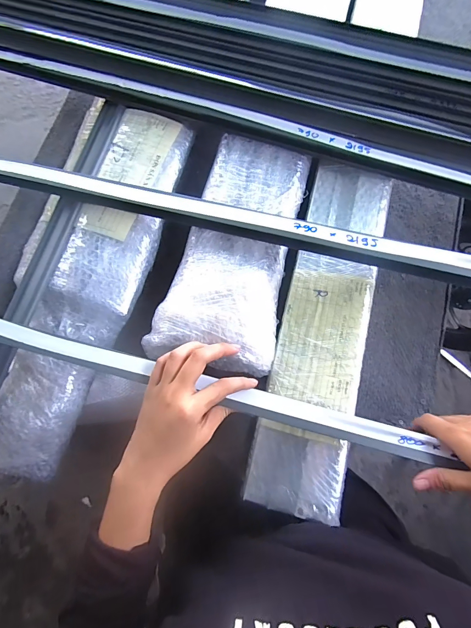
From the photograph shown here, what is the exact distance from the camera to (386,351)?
0.47m

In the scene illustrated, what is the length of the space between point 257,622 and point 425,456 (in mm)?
223

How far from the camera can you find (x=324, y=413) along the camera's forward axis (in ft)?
1.16

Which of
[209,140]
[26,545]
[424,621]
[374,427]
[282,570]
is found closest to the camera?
[424,621]

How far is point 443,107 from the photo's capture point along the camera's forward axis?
40.4 centimetres

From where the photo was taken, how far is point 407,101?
0.41 metres

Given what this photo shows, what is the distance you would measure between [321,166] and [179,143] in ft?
0.67

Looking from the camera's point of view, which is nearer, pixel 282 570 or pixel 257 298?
pixel 282 570

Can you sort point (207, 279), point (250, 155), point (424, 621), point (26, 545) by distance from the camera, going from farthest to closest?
point (26, 545) → point (250, 155) → point (207, 279) → point (424, 621)

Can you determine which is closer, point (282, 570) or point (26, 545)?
point (282, 570)

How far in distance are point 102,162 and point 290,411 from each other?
0.42 meters

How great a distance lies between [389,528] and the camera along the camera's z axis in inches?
15.23

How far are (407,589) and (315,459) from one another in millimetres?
150

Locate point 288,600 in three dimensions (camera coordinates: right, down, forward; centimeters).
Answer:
(3.5, 18.8, 21.4)

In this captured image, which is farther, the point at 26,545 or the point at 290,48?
the point at 26,545

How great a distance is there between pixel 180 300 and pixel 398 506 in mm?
1349

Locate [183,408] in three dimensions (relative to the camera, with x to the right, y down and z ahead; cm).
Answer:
(-4.7, 8.5, 29.6)

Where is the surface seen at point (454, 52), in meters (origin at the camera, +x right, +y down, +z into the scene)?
(0.270, -0.323, 0.405)

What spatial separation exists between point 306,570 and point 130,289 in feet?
1.13

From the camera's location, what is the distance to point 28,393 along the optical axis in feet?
1.32

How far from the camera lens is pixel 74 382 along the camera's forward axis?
42.5 centimetres

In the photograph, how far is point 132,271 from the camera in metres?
0.43

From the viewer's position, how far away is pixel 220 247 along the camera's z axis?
40.6cm
